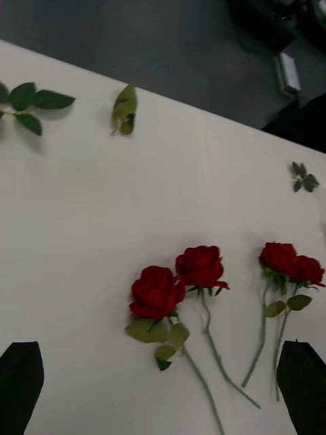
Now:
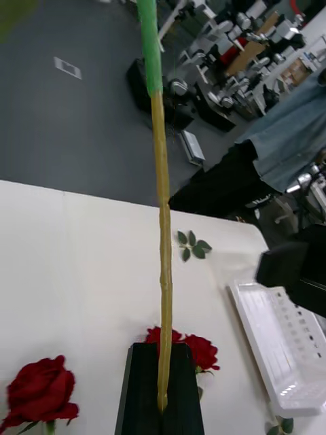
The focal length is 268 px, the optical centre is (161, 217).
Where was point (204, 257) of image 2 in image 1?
[311, 191]
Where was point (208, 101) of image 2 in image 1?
[317, 13]
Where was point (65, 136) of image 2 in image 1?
[160, 55]
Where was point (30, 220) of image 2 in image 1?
[179, 133]
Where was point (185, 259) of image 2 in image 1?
[295, 190]
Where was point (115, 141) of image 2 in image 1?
[207, 62]
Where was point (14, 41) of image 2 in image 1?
out of view
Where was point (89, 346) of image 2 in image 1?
[223, 246]
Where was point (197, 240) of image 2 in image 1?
[307, 173]
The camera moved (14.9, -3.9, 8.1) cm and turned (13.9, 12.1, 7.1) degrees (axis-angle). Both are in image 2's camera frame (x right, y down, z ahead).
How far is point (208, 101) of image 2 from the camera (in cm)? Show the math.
Match in image 1: (317, 13)
Lens distortion: small
With the camera's turn undone = (317, 13) rotated by (-13.9, -12.1, -7.1) degrees = (217, 101)
Parallax in x = 217 - 208 = 9 px, too small to triangulate
Depth ≈ 360.9 cm
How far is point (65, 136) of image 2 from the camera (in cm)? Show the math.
Match in image 1: (160, 55)
Lens distortion: small
With the camera's turn undone = (160, 55) rotated by (-13.9, -12.1, -7.1) degrees = (91, 135)
Parallax in x = 91 - 65 = 26 px
Pixels from centre = 91 - 161 = -70 px
Depth = (focal length * move right - pixels from centre * move ahead) / parallax = (268 * 14.9 - (-70) * 8.1) / 26 = (3993.2 - (-567)) / 26 = 4560.2 / 26 = 175.4 cm
